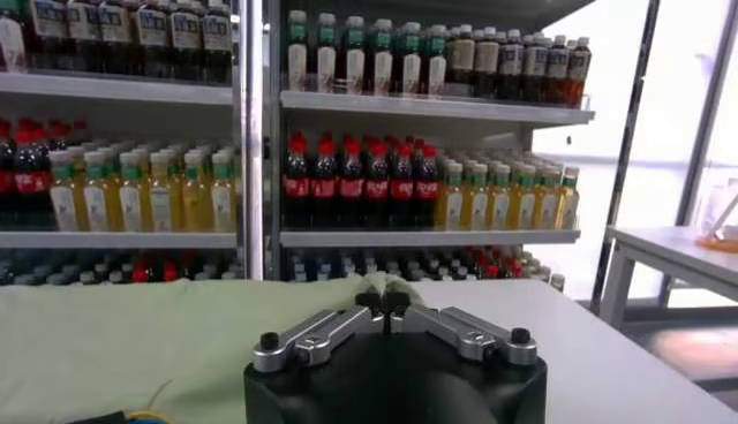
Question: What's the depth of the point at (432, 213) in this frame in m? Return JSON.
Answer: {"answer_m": 1.097}

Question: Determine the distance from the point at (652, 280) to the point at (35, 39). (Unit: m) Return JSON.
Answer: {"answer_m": 2.760}

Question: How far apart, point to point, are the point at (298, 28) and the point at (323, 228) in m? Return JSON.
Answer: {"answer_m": 0.514}

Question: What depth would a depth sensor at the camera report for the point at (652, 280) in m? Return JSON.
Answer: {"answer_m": 2.126}

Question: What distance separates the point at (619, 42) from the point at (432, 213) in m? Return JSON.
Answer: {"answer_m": 1.284}

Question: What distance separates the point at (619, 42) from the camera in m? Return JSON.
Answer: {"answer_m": 1.638}

